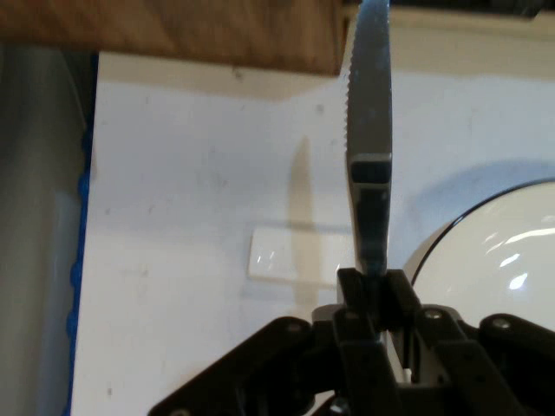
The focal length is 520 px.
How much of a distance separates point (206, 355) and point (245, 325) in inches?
1.23

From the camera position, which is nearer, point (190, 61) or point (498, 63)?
point (498, 63)

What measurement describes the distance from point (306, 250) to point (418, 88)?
129 mm

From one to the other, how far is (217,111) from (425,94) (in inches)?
5.45

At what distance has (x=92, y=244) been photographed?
1.173 ft

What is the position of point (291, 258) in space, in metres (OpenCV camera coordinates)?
(0.008, 0.031, 0.318)

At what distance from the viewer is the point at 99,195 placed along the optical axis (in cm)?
36.3

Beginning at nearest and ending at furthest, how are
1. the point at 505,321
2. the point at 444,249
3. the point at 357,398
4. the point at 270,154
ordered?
the point at 357,398
the point at 505,321
the point at 444,249
the point at 270,154

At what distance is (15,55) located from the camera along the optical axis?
0.499 m

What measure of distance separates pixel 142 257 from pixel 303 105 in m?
0.148

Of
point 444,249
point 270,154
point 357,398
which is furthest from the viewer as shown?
point 270,154

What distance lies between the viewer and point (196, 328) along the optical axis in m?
0.336

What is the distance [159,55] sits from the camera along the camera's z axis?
0.376 meters

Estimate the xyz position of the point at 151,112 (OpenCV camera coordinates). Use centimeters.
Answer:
(-8.9, -6.7, 36.8)

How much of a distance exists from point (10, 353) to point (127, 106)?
319 millimetres

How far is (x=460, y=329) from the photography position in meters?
0.131

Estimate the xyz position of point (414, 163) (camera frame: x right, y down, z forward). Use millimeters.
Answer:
(86, -28, 333)

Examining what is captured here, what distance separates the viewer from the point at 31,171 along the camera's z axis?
1.777 ft

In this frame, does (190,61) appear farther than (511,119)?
Yes

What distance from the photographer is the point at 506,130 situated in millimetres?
328

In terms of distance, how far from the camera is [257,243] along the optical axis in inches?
12.77

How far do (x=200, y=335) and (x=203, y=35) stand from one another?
0.626 feet
